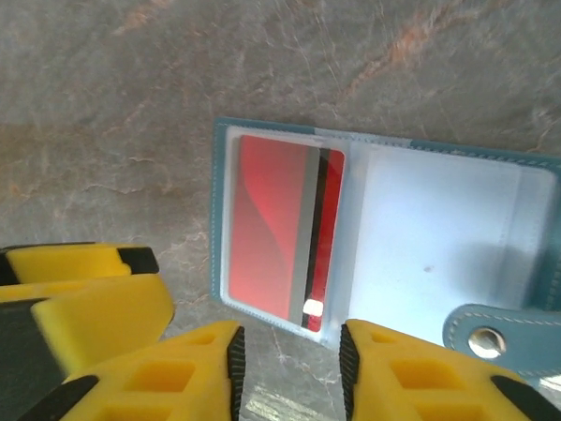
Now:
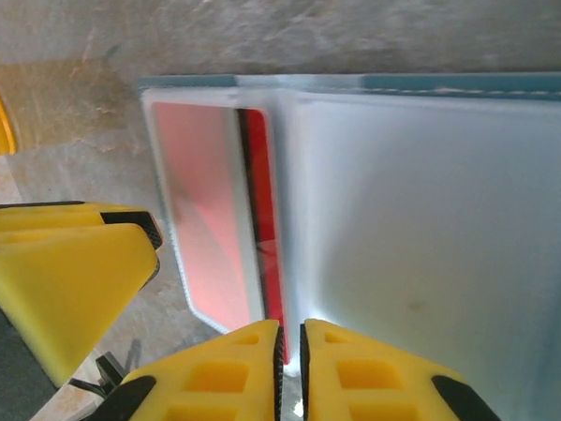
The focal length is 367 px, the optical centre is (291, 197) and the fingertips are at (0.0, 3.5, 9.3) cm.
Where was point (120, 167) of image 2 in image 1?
[143, 204]
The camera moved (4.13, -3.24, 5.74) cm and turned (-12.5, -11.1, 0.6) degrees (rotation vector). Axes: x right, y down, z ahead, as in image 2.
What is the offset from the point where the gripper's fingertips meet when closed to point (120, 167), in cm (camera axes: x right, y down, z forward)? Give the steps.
In image 1: (143, 204)
Lens distortion: small
Corrected for the turn = (143, 204) rotated by (12.5, 11.1, -0.6) degrees = (219, 126)
Parallax in x = 219 - 120 = 99 px
Pixels from centre = 219 - 291 = -72 px
Depth = (focal length * move right - pixels from centre * move ahead) / parallax = (367 * 4.13 - (-72) * 5.74) / 99 = (1515.71 - (-413.28)) / 99 = 1928.99 / 99 = 19.5 cm
Right of the camera = (x - centre x) * depth / focal length = (120 - 291) * 19.5 / 367 = -9.1 cm
Down from the camera = (y - centre y) * depth / focal length = (167 - 197) * 19.5 / 367 = -1.6 cm
Offset = (right, down, depth) - fingertips = (-9.1, -1.6, 19.5) - (0.0, 3.5, 9.3) = (-9.1, -5.1, 10.2) cm
Between the fingers? no
